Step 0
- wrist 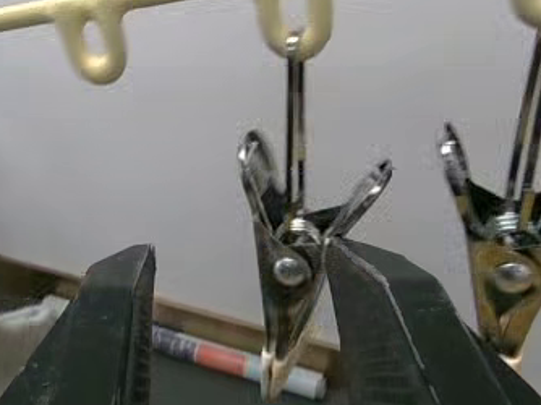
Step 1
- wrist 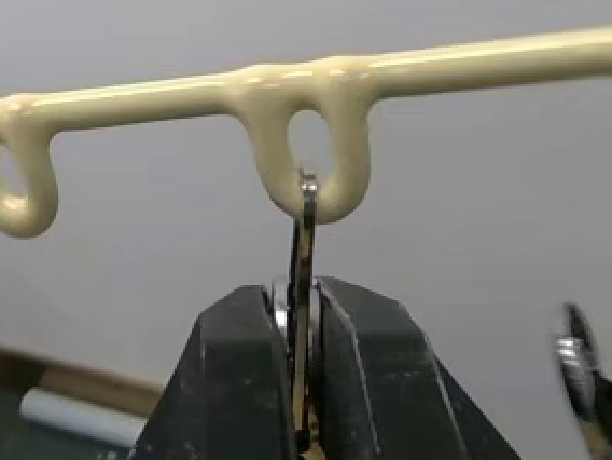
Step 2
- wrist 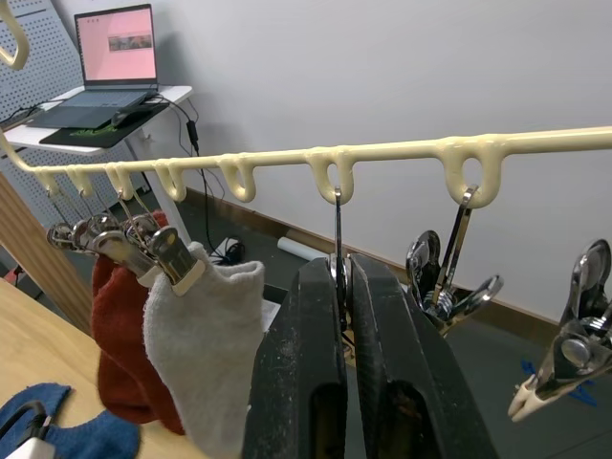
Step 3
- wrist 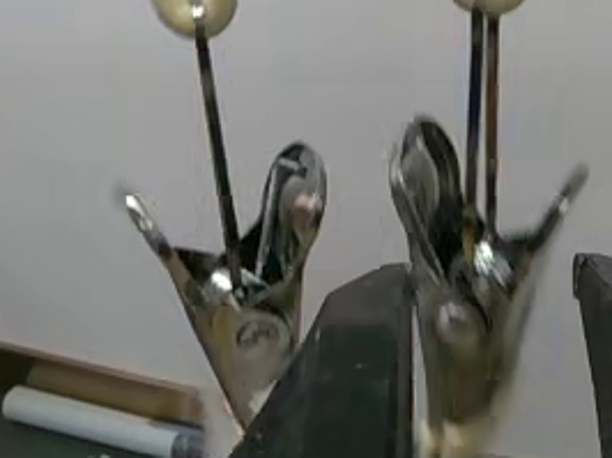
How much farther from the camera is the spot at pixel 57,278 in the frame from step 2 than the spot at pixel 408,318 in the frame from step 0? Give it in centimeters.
40.2 cm.
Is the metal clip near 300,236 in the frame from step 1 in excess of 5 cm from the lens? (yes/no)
Yes.
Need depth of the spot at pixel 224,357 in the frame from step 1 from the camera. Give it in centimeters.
~8.0 cm.
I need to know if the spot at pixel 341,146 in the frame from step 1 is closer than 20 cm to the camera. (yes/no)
Yes.
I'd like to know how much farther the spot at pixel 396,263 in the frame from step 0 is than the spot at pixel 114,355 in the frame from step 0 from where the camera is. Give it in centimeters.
~2.2 cm.
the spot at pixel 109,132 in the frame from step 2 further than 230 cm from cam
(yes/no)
No.
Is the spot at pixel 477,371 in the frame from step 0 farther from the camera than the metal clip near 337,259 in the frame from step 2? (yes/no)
No.
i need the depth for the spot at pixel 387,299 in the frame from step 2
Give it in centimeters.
~7.6 cm.
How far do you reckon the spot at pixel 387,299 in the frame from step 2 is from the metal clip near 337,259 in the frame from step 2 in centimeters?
~2.9 cm.
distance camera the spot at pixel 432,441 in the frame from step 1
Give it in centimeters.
~7.2 cm.
